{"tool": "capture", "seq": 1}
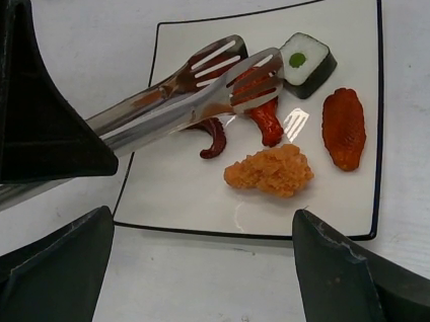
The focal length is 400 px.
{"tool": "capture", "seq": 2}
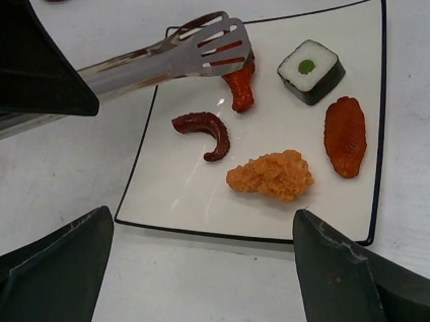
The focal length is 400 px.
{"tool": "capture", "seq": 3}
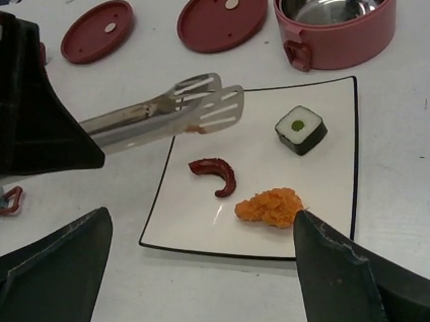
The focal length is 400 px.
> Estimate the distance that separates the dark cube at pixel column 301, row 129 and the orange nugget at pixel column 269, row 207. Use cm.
~10.2 centimeters
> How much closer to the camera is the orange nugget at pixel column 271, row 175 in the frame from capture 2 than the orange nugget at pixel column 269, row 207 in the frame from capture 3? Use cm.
8.5 centimeters
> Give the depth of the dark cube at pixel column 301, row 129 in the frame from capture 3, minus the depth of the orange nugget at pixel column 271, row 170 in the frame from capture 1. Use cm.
14.0 centimeters
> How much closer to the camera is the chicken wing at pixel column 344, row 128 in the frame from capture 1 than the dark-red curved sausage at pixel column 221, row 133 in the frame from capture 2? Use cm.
5.9 centimeters
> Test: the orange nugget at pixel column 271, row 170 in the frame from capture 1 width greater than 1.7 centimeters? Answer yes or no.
yes
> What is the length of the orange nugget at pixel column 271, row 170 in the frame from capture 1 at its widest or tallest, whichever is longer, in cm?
~6.0 centimeters
